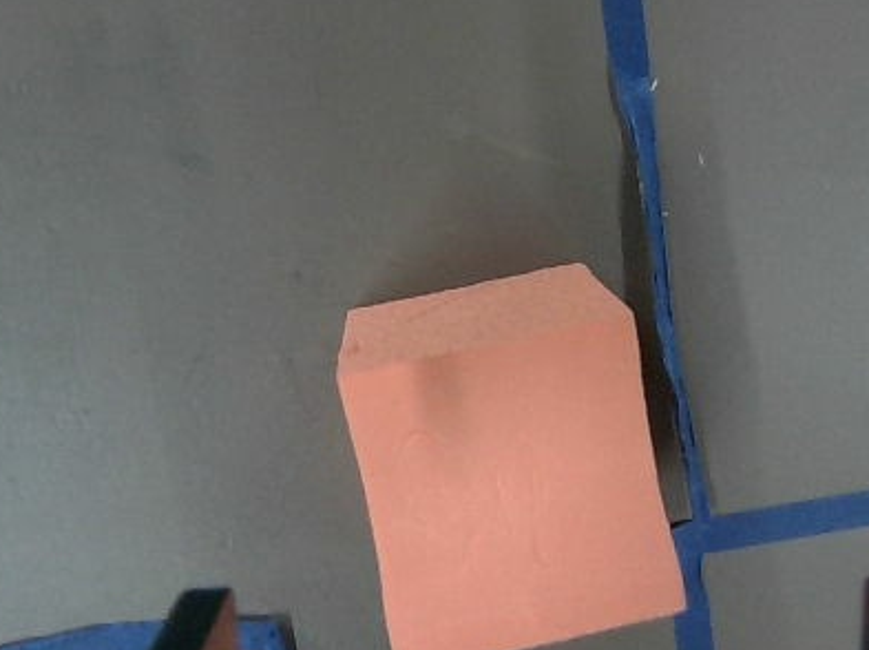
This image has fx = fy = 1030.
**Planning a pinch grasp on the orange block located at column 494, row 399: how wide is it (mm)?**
55mm

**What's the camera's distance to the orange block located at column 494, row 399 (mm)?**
194mm

